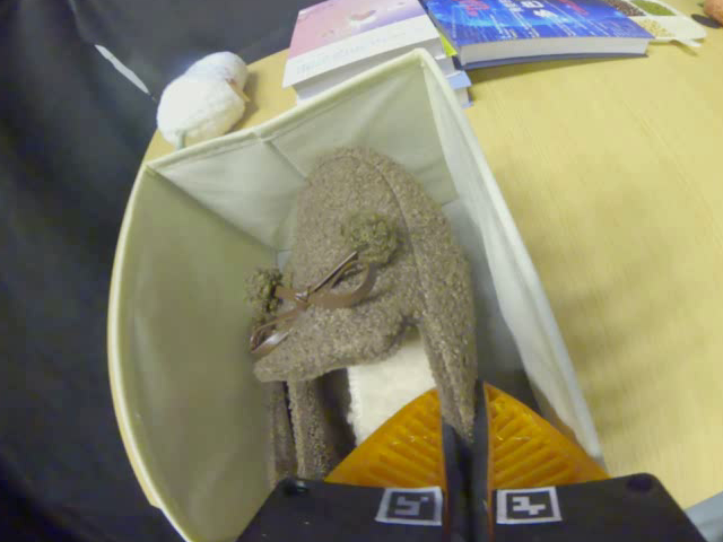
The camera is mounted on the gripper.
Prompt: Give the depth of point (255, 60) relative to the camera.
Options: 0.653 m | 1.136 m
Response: 0.653 m

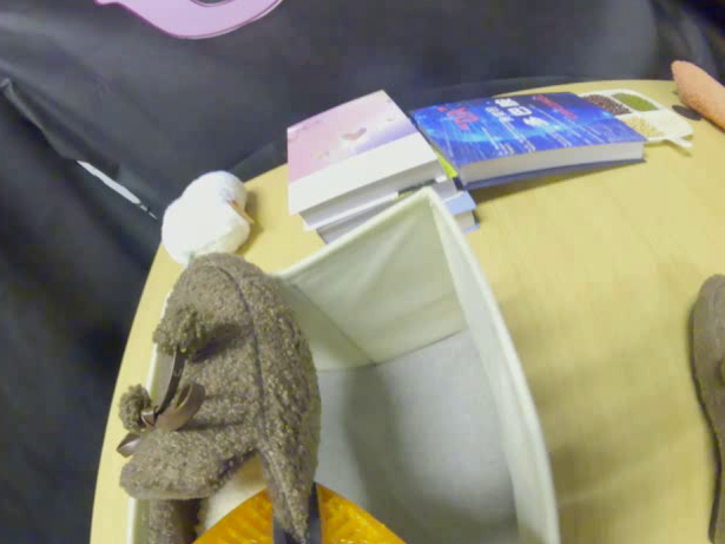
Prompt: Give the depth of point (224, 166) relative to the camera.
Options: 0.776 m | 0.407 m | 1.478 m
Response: 0.776 m

